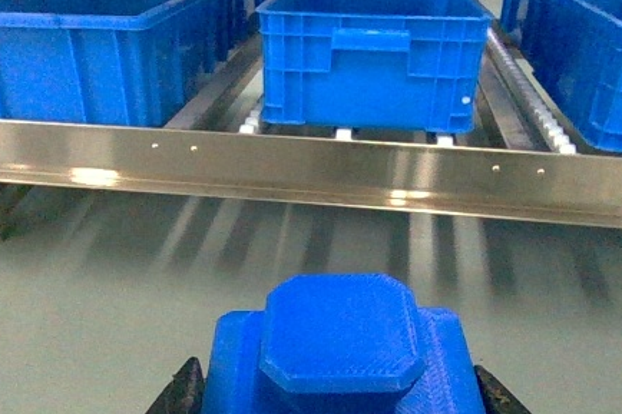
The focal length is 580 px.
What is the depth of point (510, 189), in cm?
76.4
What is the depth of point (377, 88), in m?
0.811
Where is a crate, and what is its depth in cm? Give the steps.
Pixel: (364, 52)
Endpoints: (263, 46), (481, 58)
Apparent size = √((481 − 263)² + (58 − 46)²) = 218 px
Actual size ≈ 29.3 cm
Distance = focal length × actual size ÷ apparent size = 580 × 29.3 ÷ 218 = 78.0 cm
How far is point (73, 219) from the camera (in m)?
1.271
